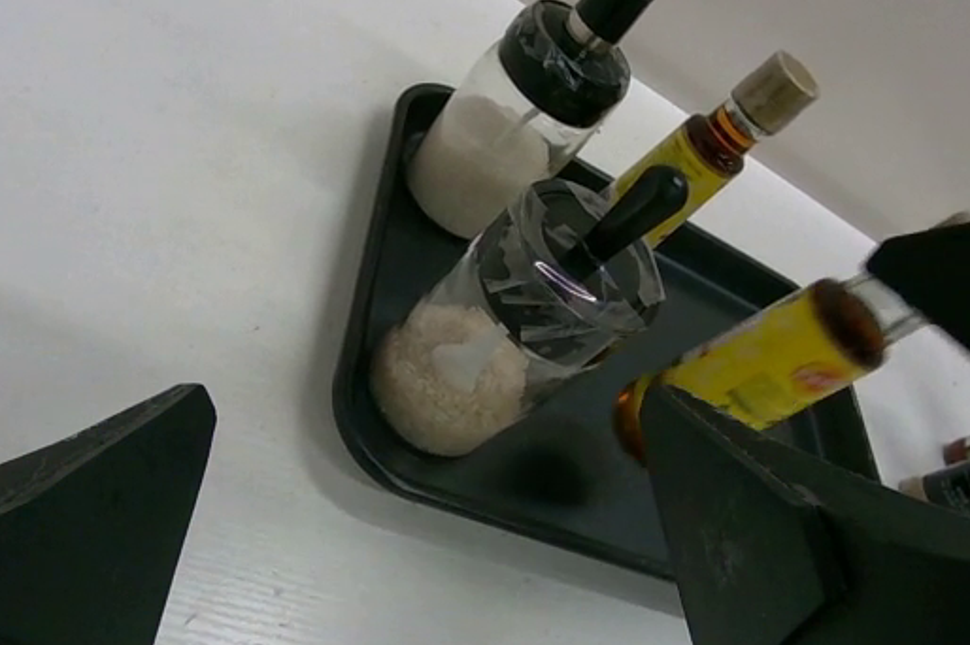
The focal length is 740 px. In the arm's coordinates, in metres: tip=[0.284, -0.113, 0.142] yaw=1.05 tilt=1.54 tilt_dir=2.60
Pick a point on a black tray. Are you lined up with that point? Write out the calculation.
Black tray: pixel (555, 479)
Going straight down, the gripper lands at: (215, 580)
Offset right in the image ≈ 0.142 m
Offset up in the image ≈ 0.069 m
Image right, in the arm's axes = (cos(yaw), sin(yaw)) = (cos(1.05), sin(1.05)) = (0.498, 0.867)
Image up, in the arm's axes = (-sin(yaw), cos(yaw)) = (-0.867, 0.498)
Move = offset right × image right + offset up × image up = 0.142 × (0.498, 0.867) + 0.069 × (-0.867, 0.498) = (0.011, 0.157) m
Goal = tip + move = (0.284, -0.113) + (0.011, 0.157) = (0.295, 0.044) m
Length of the move = √(0.011² + 0.157²) = 0.157 m
Lined up (within 0.02 m)? 0.157 ≥ 0.02, so no
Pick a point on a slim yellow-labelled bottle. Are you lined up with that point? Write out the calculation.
Slim yellow-labelled bottle: pixel (710, 148)
Going straight down, the gripper lands at: (215, 580)
Offset right in the image ≈ 0.162 m
Offset up in the image ≈ 0.199 m
Image right, in the arm's axes = (cos(yaw), sin(yaw)) = (cos(1.05), sin(1.05)) = (0.498, 0.867)
Image up, in the arm's axes = (-sin(yaw), cos(yaw)) = (-0.867, 0.498)
Move = offset right × image right + offset up × image up = 0.162 × (0.498, 0.867) + 0.199 × (-0.867, 0.498) = (-0.092, 0.240) m
Goal = tip + move = (0.284, -0.113) + (-0.092, 0.240) = (0.192, 0.127) m
Length of the move = √((-0.092)² + 0.240²) = 0.257 m
Lined up (within 0.02 m)? 0.257 ≥ 0.02, so no
